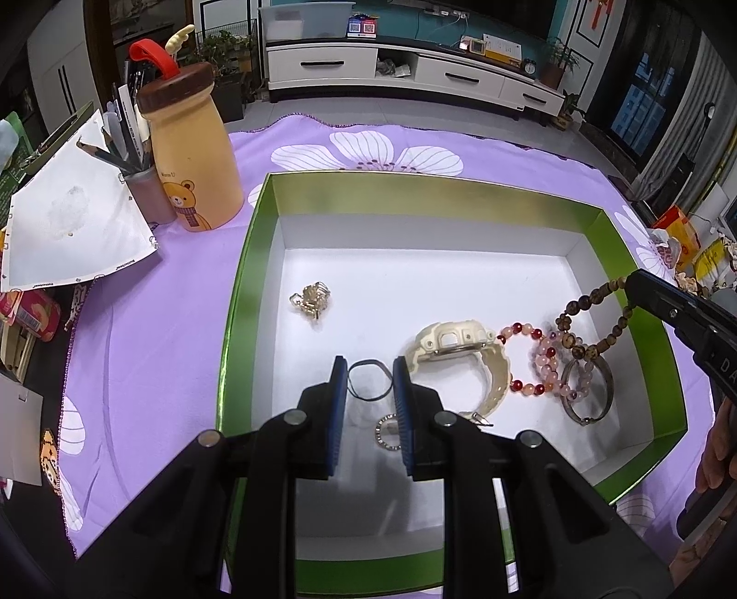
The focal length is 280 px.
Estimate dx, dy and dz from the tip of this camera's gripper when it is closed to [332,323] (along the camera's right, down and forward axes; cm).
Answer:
(-2.3, -1.4, 5.4)

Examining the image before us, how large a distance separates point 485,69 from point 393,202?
183.0 cm

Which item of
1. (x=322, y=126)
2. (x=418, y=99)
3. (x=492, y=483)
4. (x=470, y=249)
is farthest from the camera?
(x=418, y=99)

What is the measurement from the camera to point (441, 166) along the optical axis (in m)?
0.300

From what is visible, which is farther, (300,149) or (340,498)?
(300,149)

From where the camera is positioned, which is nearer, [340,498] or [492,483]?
[492,483]

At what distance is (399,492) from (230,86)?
64.66 inches

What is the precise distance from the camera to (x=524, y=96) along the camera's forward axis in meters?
1.388

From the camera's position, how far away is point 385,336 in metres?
0.183

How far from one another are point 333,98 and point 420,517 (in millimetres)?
1795

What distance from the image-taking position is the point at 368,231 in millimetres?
200

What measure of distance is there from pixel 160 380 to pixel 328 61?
5.429ft

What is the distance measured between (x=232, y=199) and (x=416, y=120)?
4.620 feet

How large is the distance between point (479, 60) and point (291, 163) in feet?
5.727

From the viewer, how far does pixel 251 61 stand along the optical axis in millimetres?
1128

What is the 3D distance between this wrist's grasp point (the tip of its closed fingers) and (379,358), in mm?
45

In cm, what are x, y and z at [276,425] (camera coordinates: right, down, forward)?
(-2.7, 4.0, 7.4)

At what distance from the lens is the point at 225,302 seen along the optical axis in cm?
18.5

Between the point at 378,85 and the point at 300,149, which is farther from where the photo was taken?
the point at 378,85

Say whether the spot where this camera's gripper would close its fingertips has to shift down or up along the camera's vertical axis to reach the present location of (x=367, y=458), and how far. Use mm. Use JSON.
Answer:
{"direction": "down", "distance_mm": 60}

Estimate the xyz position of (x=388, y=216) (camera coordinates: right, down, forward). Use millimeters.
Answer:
(14, -51, 189)

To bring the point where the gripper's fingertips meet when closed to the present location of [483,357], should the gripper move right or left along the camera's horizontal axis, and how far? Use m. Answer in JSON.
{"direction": "right", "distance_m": 0.072}

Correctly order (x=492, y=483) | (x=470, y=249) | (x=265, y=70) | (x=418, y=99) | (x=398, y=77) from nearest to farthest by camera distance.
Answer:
(x=492, y=483) < (x=470, y=249) < (x=265, y=70) < (x=398, y=77) < (x=418, y=99)

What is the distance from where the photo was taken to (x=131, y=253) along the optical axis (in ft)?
0.546

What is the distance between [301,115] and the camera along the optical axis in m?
0.310

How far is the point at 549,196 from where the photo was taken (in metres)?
0.173

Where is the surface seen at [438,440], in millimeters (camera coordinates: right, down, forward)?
(20, 43, 72)
